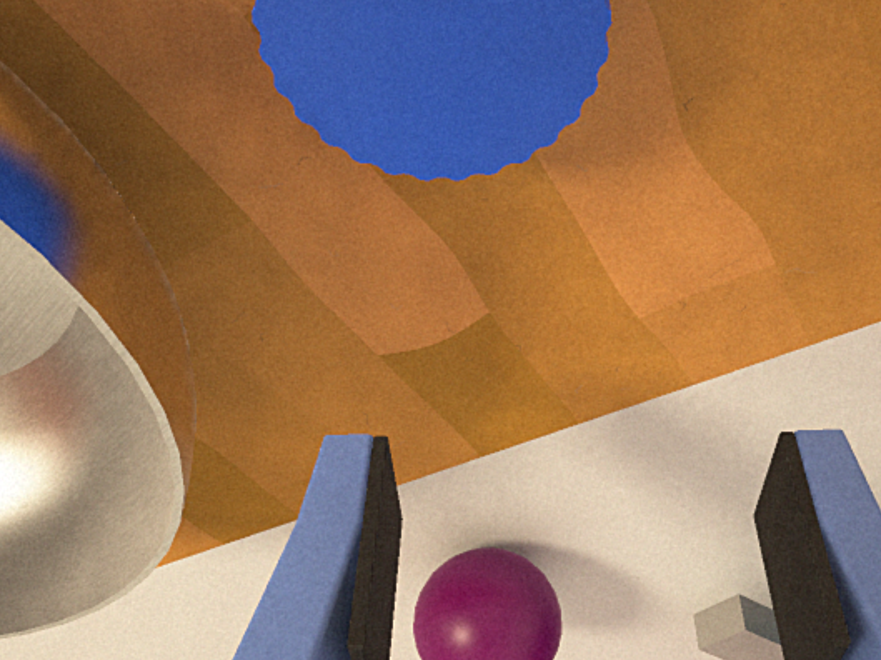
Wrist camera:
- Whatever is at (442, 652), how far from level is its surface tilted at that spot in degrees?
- 50 degrees
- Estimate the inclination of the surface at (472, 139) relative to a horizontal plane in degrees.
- 0 degrees
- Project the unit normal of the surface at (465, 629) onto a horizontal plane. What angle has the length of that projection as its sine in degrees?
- 62 degrees
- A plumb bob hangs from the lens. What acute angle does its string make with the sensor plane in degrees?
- 43 degrees
